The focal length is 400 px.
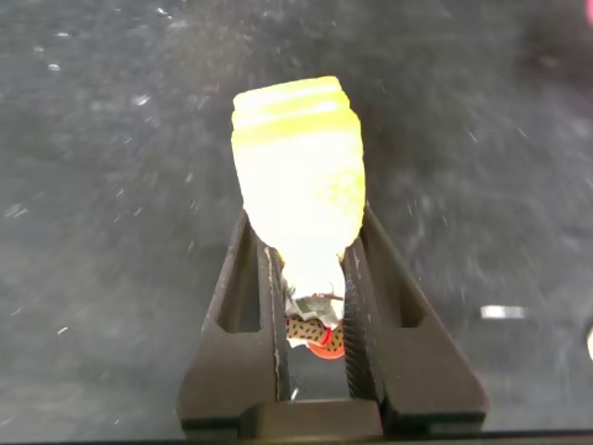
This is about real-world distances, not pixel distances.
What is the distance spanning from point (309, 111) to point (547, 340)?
220mm

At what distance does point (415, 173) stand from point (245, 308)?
0.365 feet

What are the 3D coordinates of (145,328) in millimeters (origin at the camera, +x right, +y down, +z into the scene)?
(-76, 53, 195)

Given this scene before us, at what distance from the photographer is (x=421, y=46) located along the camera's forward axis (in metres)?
0.143

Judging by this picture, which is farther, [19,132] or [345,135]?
[19,132]

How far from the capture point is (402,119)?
0.157m

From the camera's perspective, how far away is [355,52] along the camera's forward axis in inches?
5.59

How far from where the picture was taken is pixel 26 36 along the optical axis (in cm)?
12.7

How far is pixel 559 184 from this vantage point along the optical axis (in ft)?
0.588

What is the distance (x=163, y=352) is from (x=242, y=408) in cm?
15.9

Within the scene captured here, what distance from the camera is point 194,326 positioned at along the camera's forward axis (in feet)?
0.652

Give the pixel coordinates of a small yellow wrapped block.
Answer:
(298,161)

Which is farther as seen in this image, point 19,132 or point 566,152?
point 566,152

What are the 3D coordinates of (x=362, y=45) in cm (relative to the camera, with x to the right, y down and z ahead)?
(2.3, -6.2, 14.1)

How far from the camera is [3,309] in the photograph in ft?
0.590

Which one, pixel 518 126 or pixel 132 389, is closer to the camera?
pixel 518 126

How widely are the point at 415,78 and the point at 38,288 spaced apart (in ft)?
0.608

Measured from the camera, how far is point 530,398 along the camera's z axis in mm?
259
